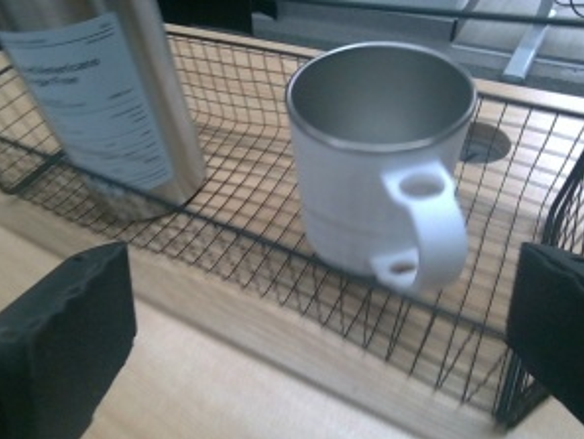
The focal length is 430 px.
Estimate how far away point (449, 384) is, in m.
0.210
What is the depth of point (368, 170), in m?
0.178
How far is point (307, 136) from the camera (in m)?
0.184
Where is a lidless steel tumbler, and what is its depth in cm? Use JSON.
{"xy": [87, 50], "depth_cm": 20.9}
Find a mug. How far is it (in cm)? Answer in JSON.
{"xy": [380, 97], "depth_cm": 23.7}
